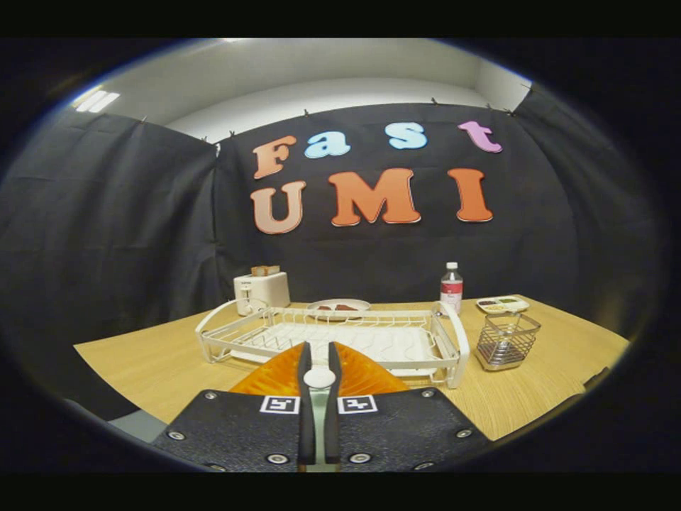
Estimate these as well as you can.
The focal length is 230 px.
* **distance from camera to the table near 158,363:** 30.4 centimeters.
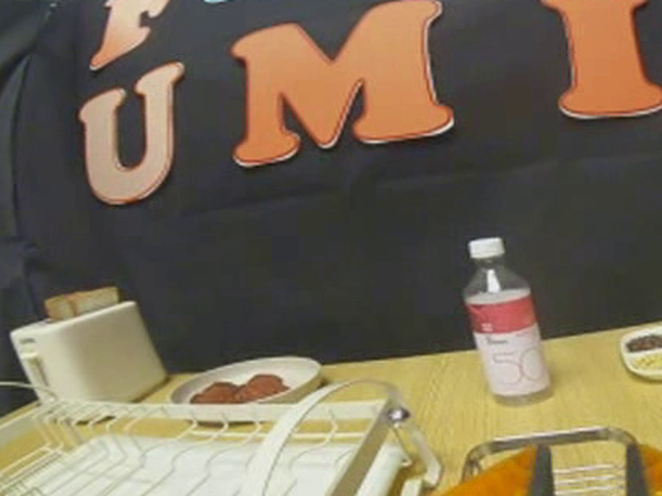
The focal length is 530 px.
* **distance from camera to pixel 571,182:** 64.9 centimeters.
